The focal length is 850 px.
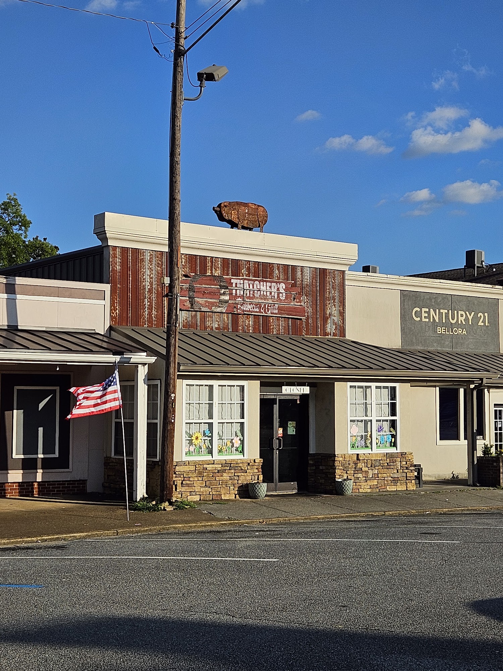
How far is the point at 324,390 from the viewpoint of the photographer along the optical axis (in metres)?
20.5

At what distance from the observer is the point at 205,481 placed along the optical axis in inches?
717

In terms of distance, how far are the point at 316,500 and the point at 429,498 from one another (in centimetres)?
283

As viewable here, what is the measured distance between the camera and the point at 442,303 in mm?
25859

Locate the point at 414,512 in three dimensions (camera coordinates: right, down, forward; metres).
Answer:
(3.35, 3.63, 17.47)

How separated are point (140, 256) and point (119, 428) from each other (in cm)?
406

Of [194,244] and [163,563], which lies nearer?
[163,563]

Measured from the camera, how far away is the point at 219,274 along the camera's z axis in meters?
21.1

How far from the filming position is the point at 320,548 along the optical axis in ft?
39.2

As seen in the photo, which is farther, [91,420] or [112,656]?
[91,420]

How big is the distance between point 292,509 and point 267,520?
147 cm

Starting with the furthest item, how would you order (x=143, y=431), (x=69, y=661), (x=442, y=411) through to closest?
1. (x=442, y=411)
2. (x=143, y=431)
3. (x=69, y=661)

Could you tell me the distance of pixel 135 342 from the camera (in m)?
18.6

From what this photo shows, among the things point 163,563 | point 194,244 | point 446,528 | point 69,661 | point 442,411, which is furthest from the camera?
point 442,411

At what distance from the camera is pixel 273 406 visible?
20344 millimetres

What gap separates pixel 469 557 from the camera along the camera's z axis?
11.1 metres

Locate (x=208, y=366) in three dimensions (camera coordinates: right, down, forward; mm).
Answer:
(-883, 634, 17562)

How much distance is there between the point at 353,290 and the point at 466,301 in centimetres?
469

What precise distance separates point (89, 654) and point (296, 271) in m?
16.7

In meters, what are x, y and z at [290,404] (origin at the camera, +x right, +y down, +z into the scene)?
(0.94, 1.67, 20.66)

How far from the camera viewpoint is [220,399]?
18.8 m

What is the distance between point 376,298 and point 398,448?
16.3ft
